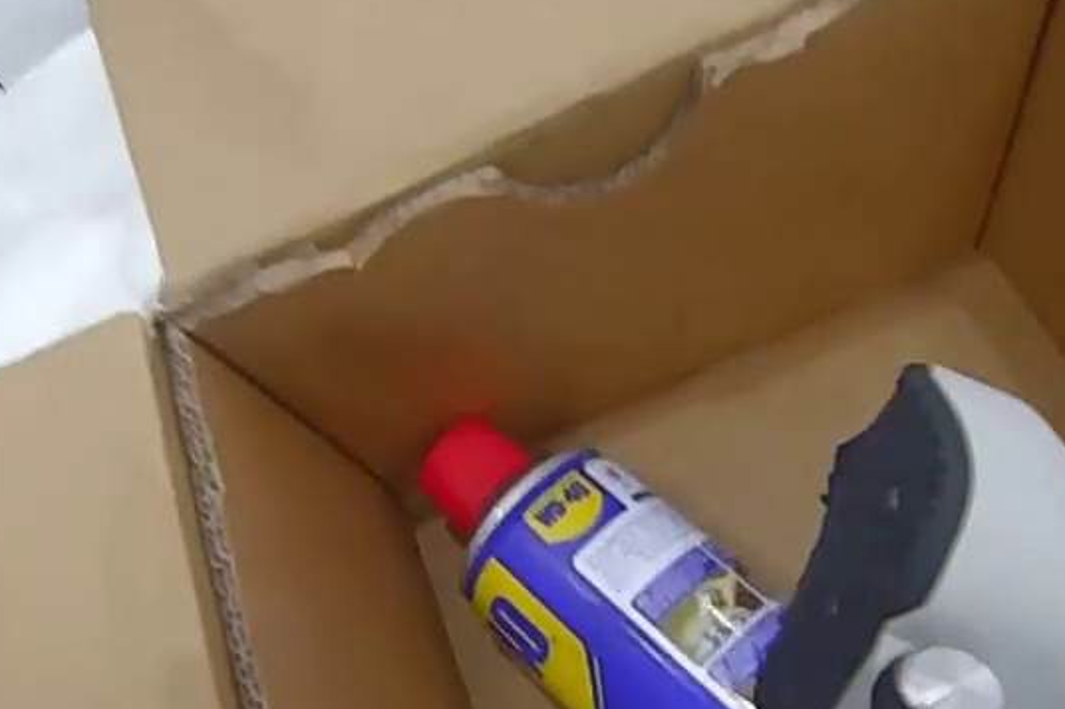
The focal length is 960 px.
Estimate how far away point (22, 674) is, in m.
0.20
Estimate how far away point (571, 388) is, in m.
0.31
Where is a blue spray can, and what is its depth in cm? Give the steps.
Location: (610, 624)
Edge pixels: (547, 696), (704, 533)
Span in the image = sqrt((704 - 547)^2 + (696 - 533)^2) = 226 px
True span: about 6.3 cm
Distance = focal length * true span / span in the image = 960 * 6.3 / 226 = 26.8 cm
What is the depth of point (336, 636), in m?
0.23
